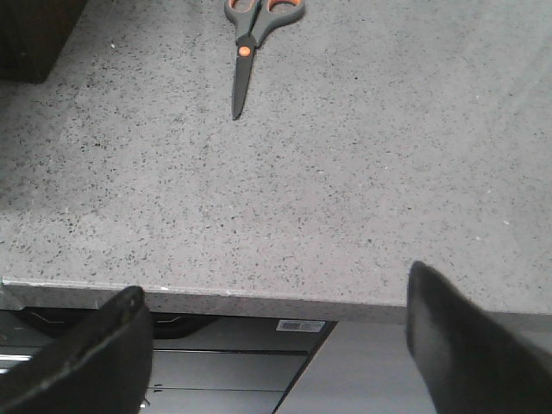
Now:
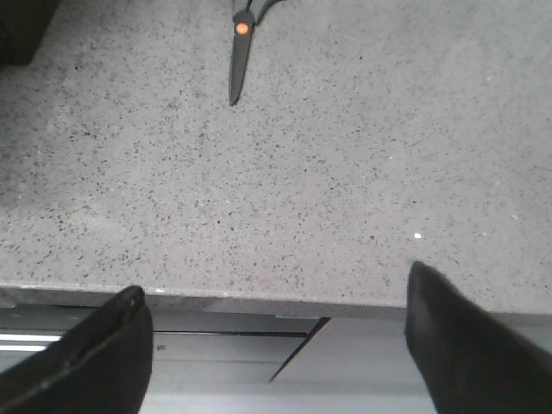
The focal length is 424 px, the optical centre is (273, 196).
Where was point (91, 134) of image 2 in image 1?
[101, 145]
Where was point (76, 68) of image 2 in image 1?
[88, 86]
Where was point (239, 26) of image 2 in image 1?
[241, 49]
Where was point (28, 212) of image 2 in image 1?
[40, 215]
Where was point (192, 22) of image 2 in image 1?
[198, 46]
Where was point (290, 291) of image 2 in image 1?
[291, 289]
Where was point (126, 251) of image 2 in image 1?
[132, 251]
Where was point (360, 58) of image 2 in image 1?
[356, 78]
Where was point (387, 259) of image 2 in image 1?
[384, 261]
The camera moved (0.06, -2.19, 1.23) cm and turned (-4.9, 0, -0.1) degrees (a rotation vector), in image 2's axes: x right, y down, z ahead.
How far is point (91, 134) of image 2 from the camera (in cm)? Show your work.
Match in image 1: (101, 145)
Lens distortion: small
Corrected for the turn = (101, 145) rotated by (4.9, 0, 0.1) degrees = (99, 107)
Disparity in y = 107 - 134 = -27 px
Pixels from centre = 107 - 196 = -89 px
Depth = (focal length * move down - pixels from centre * move ahead) / disparity = (424 * (-2.19) - (-89) * 1.23) / (-27) = (-928.56 - (-109.47)) / (-27) = -819.09 / (-27) = 30.3 cm
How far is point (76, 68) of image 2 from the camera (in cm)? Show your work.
Match in image 1: (88, 86)
Lens distortion: small
Corrected for the turn = (88, 86) rotated by (4.9, 0, 0.1) degrees = (83, 46)
Disparity in y = 46 - 68 = -22 px
Pixels from centre = 46 - 196 = -150 px
Depth = (focal length * move down - pixels from centre * move ahead) / disparity = (424 * (-2.19) - (-150) * 1.23) / (-22) = (-928.56 - (-184.5)) / (-22) = -744.06 / (-22) = 33.8 cm
